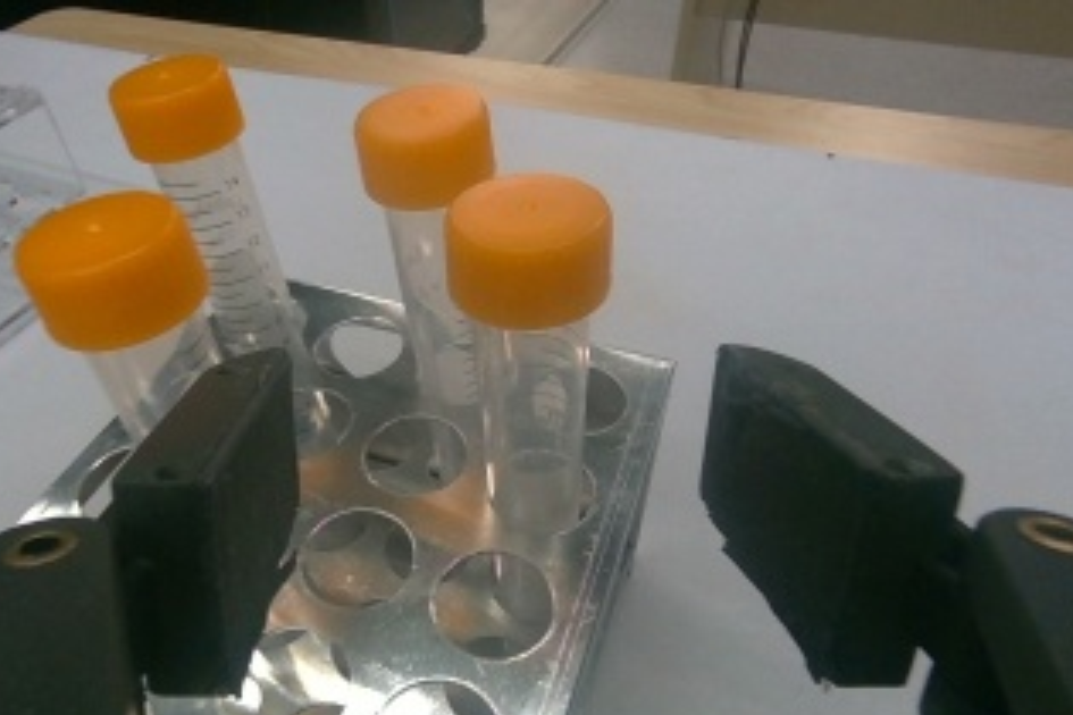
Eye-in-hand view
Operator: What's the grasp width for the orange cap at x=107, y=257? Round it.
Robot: 2 centimeters
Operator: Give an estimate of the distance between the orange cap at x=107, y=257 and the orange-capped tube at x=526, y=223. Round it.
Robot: 5 centimeters
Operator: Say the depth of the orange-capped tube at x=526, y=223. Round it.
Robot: 9 centimeters
